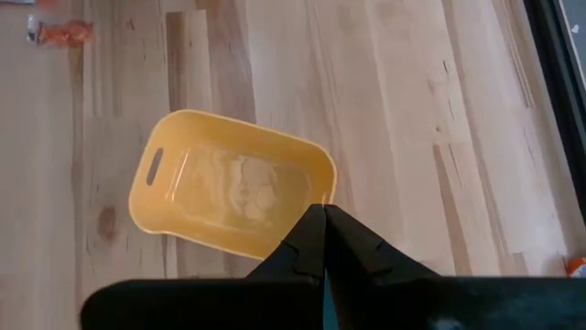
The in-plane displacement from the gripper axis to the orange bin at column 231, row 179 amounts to 8 cm to the left and 6 cm down.
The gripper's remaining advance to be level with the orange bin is 17 cm.
